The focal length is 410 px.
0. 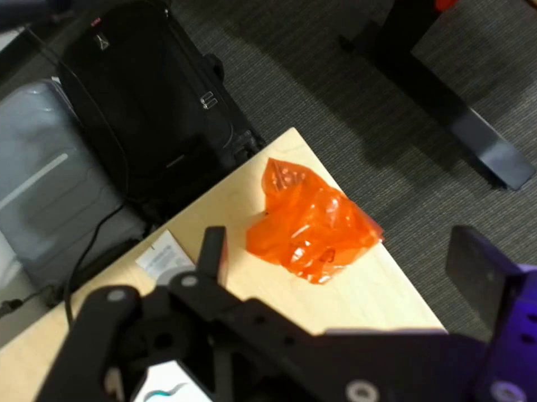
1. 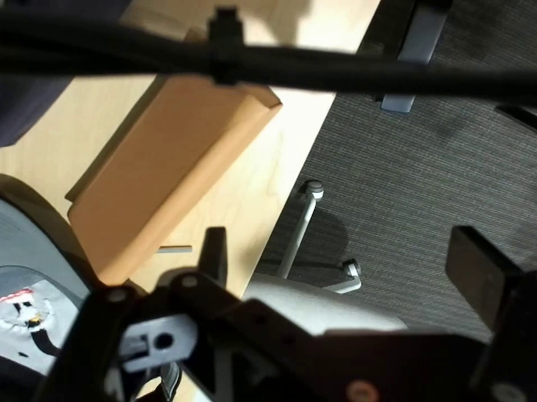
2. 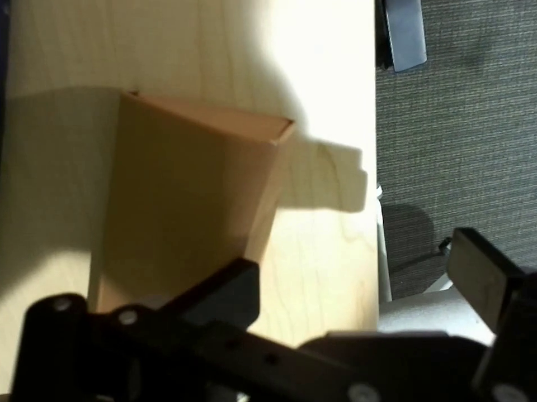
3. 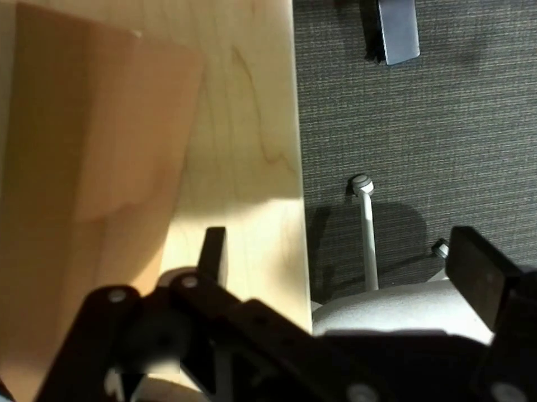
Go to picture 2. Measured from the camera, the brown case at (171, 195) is 15.7 cm away.
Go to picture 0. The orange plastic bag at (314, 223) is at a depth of 41.6 cm.
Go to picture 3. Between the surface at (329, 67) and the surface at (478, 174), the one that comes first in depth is the surface at (329, 67).
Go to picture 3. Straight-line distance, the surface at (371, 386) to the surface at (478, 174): 122.9 cm.
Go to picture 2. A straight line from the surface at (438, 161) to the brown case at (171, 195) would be 109.2 cm long.
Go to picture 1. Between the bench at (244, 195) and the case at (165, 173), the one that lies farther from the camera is the bench.
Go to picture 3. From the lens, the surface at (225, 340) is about 9.2 cm away.
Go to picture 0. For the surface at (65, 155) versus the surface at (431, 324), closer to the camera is the surface at (431, 324).
